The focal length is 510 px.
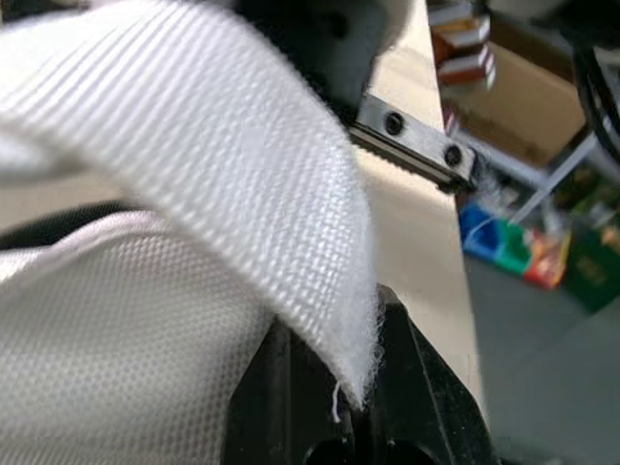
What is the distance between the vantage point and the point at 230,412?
0.059 m

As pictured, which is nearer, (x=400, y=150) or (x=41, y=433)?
(x=41, y=433)

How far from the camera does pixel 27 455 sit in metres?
0.079

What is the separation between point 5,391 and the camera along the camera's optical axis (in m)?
0.080

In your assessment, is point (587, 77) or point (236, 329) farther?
point (587, 77)

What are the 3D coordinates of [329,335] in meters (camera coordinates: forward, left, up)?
(0.062, -0.002, -0.013)

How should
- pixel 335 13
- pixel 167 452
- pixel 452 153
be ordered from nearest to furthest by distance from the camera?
1. pixel 167 452
2. pixel 335 13
3. pixel 452 153

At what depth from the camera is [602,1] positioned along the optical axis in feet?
0.595

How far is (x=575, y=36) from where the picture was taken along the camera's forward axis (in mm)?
200

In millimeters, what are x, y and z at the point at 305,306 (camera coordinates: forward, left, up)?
(61, 1, -9)

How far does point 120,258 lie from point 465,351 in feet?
0.497

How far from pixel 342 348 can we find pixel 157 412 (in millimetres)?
42

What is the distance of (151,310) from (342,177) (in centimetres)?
4.6

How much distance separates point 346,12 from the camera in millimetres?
113

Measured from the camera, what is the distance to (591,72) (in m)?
0.220

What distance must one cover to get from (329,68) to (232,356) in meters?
0.064

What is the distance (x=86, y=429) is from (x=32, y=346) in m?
0.017

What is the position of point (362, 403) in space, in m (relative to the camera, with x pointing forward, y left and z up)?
(0.061, -0.006, -0.021)

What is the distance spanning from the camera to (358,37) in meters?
0.114

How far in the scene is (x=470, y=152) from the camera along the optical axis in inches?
6.10

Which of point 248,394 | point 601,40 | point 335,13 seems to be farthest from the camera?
point 601,40
